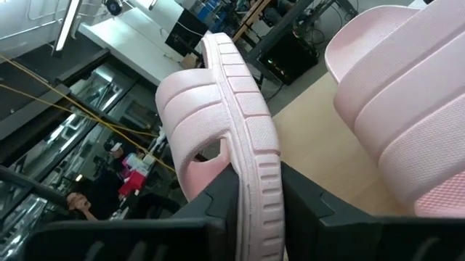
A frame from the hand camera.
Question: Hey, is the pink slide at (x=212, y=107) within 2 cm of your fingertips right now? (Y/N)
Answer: N

